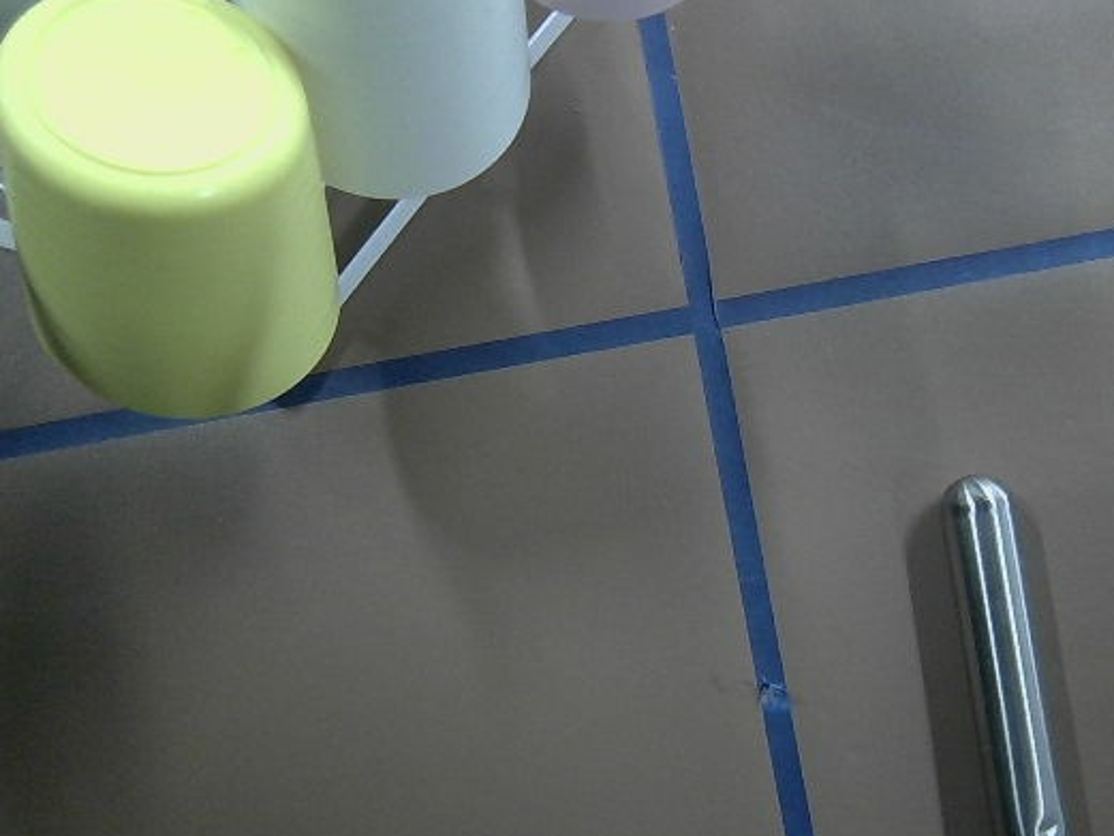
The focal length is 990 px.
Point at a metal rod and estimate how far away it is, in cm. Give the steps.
Location: (986, 554)
Edges: (992, 738), (1049, 728)
Apparent span = sqrt((1049 - 992)^2 + (738 - 728)^2) = 58 px
Real span ≈ 1.9 cm
Distance from the camera = focal length * real span / apparent span = 990 * 1.9 / 58 = 32.4 cm
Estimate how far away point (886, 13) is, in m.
0.345
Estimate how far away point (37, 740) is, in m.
0.343
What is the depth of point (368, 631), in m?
0.345
